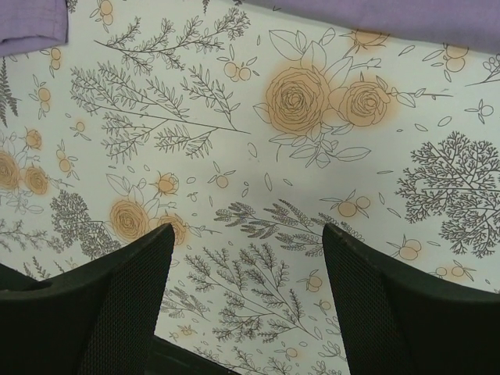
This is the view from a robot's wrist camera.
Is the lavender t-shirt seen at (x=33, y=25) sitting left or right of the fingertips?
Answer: Left, that's it.
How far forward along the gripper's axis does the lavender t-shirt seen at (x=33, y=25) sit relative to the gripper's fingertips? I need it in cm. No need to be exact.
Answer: Something like 17 cm.
